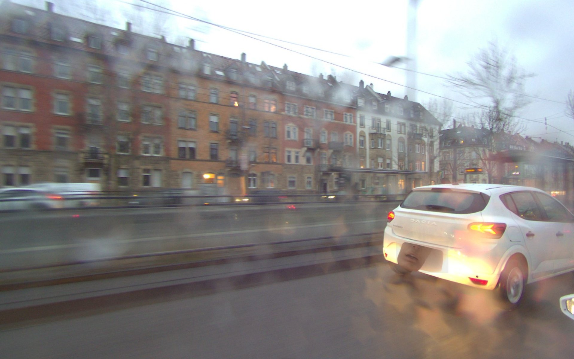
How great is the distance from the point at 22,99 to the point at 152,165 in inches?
594

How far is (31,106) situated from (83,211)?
2252 cm

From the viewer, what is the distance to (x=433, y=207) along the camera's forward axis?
3392 mm

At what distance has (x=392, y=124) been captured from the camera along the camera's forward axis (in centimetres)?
5618

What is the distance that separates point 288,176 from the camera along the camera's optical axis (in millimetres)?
43917

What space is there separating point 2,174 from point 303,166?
33.9 metres

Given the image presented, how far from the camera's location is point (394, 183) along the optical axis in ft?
84.2

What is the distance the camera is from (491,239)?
332 centimetres

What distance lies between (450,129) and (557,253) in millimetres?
26513

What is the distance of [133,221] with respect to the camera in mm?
4191

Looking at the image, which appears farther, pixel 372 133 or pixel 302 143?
pixel 372 133

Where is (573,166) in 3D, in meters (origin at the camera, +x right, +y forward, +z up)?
(13.70, 14.17, 0.70)

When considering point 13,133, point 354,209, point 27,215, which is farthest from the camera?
point 13,133

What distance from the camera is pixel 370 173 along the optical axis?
5242cm

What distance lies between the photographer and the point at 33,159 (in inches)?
1107

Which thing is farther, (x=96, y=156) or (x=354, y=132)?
(x=354, y=132)

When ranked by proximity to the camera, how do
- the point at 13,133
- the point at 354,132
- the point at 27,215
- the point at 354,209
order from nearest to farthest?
the point at 354,209
the point at 27,215
the point at 13,133
the point at 354,132

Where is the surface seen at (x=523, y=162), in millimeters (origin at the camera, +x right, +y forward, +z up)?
(9828, 12375, 782)

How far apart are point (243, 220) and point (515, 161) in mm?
12552

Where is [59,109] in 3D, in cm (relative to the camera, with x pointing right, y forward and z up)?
(-2596, 3329, 783)

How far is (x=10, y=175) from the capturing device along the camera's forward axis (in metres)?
31.5

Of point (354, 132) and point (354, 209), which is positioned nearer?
point (354, 209)

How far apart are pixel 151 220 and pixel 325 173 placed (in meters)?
43.8
